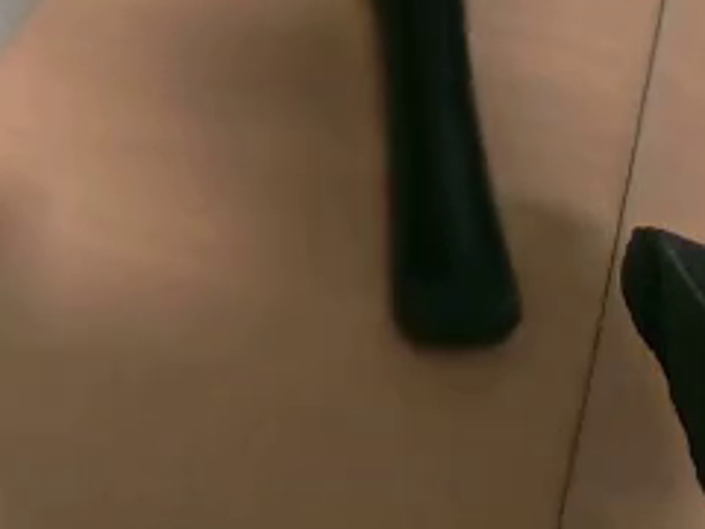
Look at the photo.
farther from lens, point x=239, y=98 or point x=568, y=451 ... point x=239, y=98
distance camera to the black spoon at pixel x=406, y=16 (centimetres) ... 21.9
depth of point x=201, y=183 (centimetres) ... 21.7
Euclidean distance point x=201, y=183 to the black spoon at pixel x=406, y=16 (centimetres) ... 5.9
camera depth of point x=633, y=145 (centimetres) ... 23.7
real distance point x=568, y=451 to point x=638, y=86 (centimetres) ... 9.8
